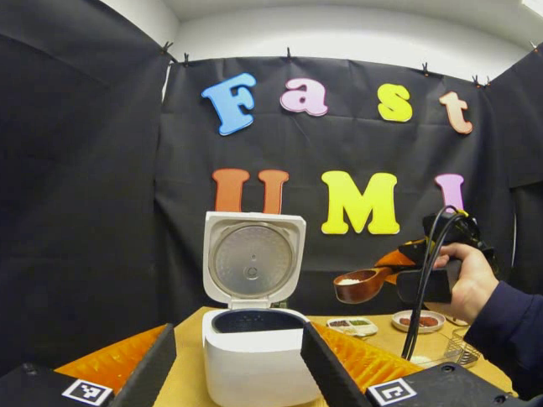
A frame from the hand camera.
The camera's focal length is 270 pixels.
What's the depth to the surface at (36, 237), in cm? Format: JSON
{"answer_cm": 53.6}
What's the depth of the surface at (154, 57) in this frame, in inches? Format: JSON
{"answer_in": 39.5}
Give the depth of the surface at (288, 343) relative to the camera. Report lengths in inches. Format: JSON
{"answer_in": 12.5}
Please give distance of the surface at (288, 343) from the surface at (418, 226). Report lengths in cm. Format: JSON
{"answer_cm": 93.0}
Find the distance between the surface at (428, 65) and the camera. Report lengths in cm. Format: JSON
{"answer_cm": 121.7}
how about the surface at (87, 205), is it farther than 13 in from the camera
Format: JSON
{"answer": true}
